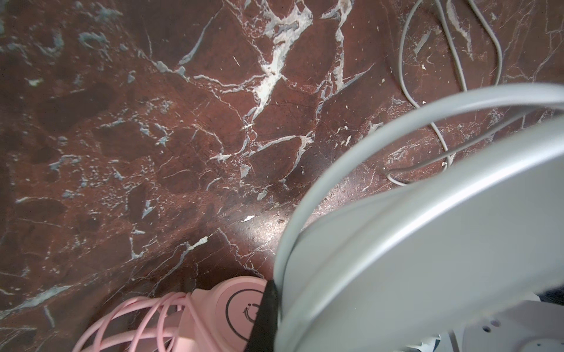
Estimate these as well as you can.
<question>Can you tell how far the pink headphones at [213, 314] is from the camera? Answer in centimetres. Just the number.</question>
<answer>16.3</answer>
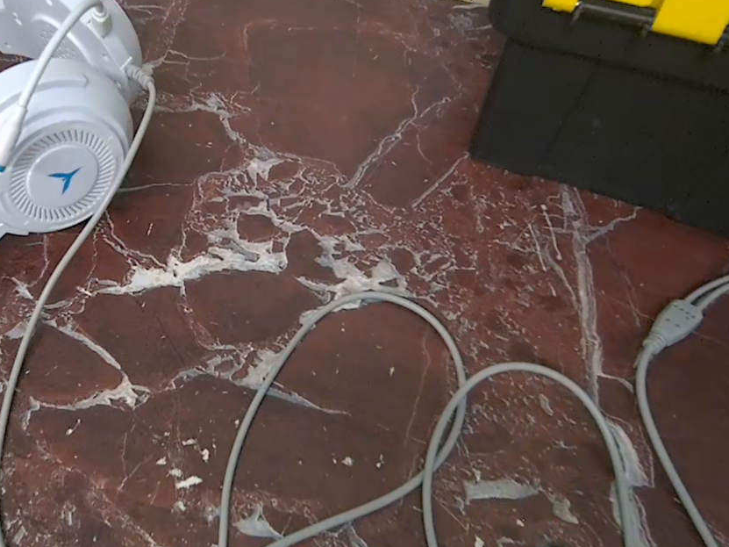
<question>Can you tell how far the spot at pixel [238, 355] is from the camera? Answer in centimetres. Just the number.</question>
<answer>31.7</answer>
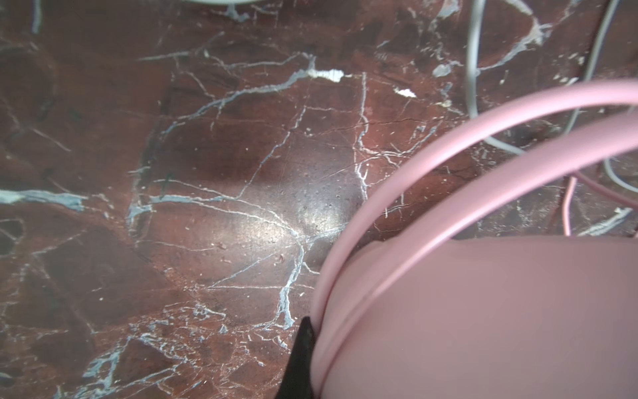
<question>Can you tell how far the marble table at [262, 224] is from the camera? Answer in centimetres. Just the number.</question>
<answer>15.4</answer>
